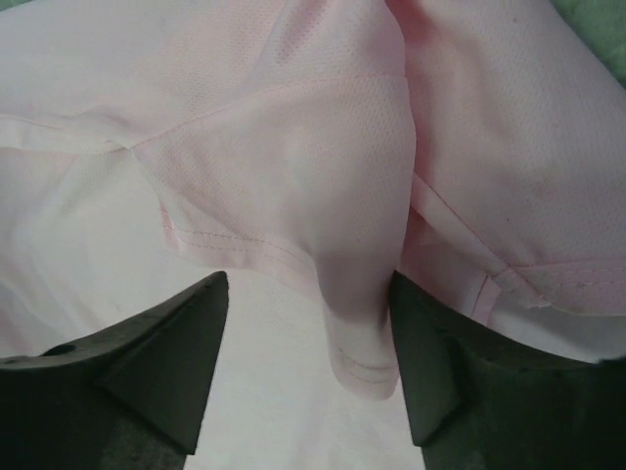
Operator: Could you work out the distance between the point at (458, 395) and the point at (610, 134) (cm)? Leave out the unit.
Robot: 9.1
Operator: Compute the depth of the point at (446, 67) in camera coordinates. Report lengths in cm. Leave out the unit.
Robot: 12.2
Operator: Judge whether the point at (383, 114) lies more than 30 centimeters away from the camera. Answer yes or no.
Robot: No
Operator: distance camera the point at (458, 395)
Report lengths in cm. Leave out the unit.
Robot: 7.2
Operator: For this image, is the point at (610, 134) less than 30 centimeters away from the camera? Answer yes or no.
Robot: Yes
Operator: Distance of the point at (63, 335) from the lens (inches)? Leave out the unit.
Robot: 12.8
